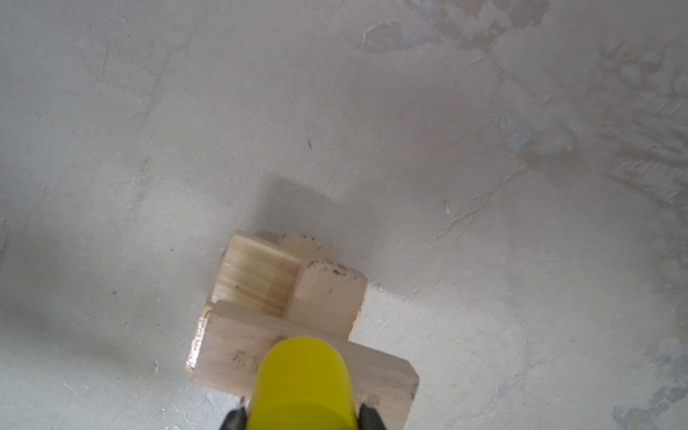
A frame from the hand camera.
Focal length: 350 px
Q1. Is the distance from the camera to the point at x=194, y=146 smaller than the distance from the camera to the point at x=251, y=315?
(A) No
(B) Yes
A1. A

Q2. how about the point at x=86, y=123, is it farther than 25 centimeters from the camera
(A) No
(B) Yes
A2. A

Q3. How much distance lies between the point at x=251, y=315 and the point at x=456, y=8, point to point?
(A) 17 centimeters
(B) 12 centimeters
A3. A

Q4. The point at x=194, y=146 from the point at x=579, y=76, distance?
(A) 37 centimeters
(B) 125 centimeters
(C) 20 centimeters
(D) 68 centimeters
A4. C

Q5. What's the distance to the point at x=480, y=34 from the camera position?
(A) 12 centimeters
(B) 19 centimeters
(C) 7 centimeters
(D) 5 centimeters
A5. B

